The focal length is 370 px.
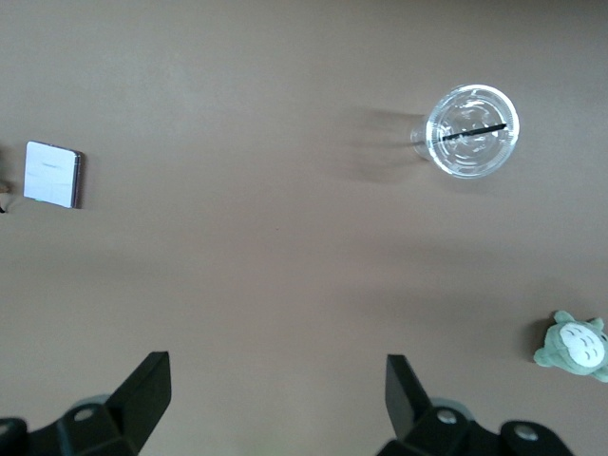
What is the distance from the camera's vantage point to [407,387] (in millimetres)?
121

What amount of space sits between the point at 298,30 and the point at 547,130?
38.3cm

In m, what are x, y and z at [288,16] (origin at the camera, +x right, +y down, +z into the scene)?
(-0.025, -0.294, 0.504)

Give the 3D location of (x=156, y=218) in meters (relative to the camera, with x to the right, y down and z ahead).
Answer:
(-0.232, -0.016, 0.567)

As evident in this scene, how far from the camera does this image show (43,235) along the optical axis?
0.578 m

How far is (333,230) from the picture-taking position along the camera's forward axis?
22.19 inches

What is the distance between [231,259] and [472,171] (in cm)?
36.5

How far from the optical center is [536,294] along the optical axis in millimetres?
575

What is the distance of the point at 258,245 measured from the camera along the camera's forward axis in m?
0.572

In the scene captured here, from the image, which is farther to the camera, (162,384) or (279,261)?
(279,261)

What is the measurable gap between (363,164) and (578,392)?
0.526 meters

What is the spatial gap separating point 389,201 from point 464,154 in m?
0.164

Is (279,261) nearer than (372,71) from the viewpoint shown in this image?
No

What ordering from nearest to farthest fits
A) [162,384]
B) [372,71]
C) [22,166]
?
[162,384]
[372,71]
[22,166]

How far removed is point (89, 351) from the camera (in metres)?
0.618

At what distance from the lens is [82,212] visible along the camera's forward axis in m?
0.568

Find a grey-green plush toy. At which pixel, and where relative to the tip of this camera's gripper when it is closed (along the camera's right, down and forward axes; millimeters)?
[575, 345], offset (399, 108, 362)

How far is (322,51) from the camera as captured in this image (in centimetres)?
51.2
